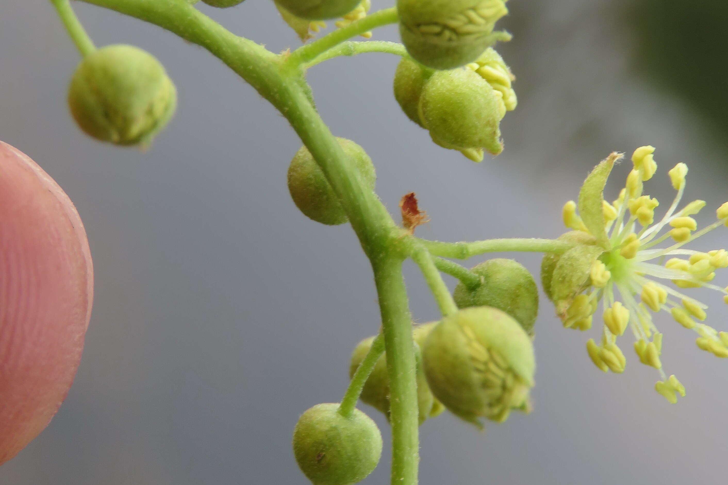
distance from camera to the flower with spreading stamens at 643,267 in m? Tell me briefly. 0.071 meters, roughly.
